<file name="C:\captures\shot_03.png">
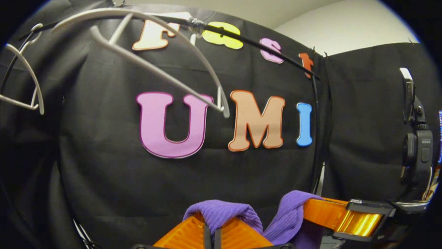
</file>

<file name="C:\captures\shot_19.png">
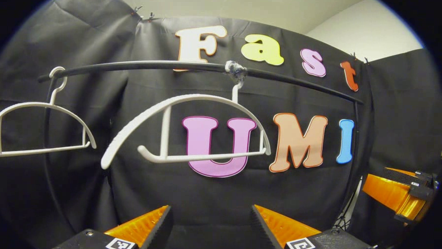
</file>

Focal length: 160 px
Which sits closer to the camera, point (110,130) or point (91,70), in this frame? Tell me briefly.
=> It's point (91,70).
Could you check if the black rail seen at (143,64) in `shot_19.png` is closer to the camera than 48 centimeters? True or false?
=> True
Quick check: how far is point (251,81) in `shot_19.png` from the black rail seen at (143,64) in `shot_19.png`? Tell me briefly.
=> About 51.5 centimeters, straight-line.
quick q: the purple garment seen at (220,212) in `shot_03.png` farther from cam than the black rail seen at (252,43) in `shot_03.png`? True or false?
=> False
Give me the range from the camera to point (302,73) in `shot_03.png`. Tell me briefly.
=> Looks like 90.0 centimeters.
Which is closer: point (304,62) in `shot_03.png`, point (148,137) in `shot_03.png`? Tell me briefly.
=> Looks like point (148,137) in `shot_03.png`.
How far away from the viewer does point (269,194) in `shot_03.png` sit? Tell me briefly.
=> About 70.3 centimeters.
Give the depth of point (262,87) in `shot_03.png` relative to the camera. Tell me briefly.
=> Maybe 72.6 centimeters.
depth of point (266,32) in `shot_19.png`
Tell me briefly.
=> Roughly 74.3 centimeters from the viewpoint.
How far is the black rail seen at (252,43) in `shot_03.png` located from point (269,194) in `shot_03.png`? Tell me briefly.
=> Close to 74.6 centimeters.
